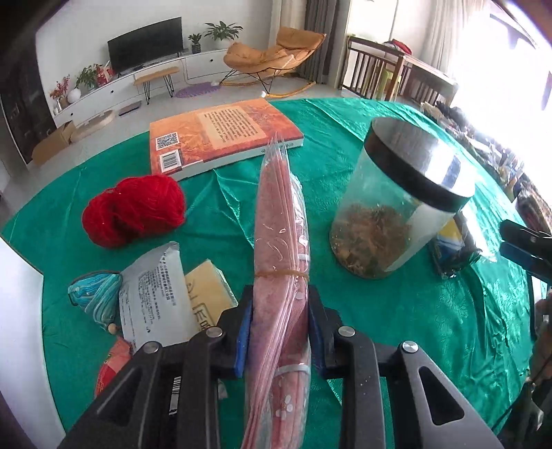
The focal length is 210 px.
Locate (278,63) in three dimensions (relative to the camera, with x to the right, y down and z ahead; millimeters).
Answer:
(-5, -1346, 1235)

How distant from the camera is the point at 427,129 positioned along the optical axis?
42.4 centimetres

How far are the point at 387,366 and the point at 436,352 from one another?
14.5 cm

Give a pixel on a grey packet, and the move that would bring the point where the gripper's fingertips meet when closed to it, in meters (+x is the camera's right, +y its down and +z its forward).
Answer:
(153, 296), offset (-0.082, 0.004, -0.012)

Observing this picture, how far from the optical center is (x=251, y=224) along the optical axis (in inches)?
8.11

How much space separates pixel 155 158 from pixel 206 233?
0.131 metres

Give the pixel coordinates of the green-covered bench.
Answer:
[397,332]

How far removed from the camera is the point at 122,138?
1264mm

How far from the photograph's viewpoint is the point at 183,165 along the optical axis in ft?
0.724

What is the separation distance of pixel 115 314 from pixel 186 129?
0.253 meters

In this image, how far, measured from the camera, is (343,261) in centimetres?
18.4

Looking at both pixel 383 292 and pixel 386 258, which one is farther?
pixel 383 292

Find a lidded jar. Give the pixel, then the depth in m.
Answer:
[397, 203], 0.109 m

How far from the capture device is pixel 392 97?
5.020 feet

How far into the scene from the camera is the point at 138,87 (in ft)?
4.943

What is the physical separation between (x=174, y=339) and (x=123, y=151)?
0.335 meters

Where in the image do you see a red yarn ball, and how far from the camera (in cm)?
[135, 211], 14.8 cm

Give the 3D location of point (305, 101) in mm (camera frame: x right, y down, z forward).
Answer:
(57, -298, 394)

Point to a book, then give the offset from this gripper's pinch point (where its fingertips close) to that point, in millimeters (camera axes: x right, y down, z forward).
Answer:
(224, 135), offset (-73, -170, 122)

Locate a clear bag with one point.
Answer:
[281, 262]

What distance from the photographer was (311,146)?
28.8 cm

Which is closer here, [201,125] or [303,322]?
[303,322]
